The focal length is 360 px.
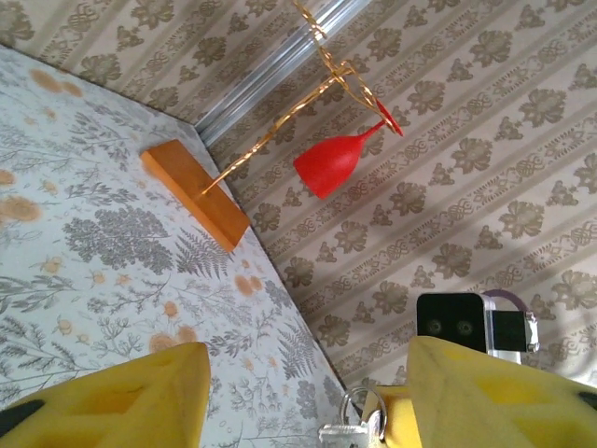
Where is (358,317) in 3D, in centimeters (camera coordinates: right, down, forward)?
(11.3, 18.5, 72.1)

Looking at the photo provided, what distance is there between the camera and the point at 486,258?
0.642 m

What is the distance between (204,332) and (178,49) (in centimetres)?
49.1

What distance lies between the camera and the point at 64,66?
552 millimetres

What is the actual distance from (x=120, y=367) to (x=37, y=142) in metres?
0.458

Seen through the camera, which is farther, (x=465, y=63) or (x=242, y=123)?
(x=242, y=123)

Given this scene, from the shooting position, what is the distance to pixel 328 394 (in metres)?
0.623

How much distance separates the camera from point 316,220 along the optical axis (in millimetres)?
763

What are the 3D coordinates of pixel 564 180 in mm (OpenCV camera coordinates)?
(440, -74, 601)

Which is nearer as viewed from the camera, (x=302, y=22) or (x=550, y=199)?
(x=550, y=199)

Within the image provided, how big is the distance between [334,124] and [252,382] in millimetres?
517

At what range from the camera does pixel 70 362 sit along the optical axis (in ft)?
1.017

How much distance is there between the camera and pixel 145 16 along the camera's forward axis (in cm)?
55.5

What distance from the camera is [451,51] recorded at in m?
0.674

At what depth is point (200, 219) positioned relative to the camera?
60.7 centimetres

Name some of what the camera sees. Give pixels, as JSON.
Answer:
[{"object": "key", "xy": [347, 431]}]

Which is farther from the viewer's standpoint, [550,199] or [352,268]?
[352,268]

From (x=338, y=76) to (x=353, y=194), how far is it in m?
0.251
